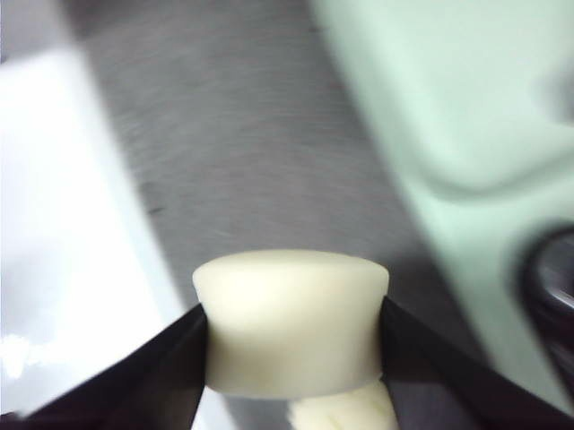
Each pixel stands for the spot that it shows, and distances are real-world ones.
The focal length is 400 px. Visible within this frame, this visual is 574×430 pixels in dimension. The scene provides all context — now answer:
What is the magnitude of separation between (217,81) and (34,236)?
0.507ft

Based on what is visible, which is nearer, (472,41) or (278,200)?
(472,41)

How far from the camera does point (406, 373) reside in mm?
94

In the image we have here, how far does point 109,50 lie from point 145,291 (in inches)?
6.37

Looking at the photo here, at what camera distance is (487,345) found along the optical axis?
0.183m

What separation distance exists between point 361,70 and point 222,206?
121mm

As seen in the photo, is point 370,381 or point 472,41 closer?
point 370,381

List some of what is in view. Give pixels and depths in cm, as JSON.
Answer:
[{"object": "smooth bun", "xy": [292, 321], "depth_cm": 9.6}]

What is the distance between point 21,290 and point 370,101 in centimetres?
24.1

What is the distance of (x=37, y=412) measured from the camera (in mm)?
69

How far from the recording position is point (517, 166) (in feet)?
0.530

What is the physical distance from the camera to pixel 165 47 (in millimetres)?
269

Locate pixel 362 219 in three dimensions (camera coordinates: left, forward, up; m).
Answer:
(-0.042, 0.246, -0.004)

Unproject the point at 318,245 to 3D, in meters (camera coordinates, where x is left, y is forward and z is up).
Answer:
(-0.015, 0.246, -0.020)

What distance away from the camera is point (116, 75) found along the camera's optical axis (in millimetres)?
269

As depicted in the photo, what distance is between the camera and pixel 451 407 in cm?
7.4

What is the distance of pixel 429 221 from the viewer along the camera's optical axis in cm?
19.0

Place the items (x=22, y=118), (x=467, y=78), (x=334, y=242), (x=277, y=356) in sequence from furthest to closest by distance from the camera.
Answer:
(x=22, y=118) > (x=334, y=242) > (x=467, y=78) > (x=277, y=356)
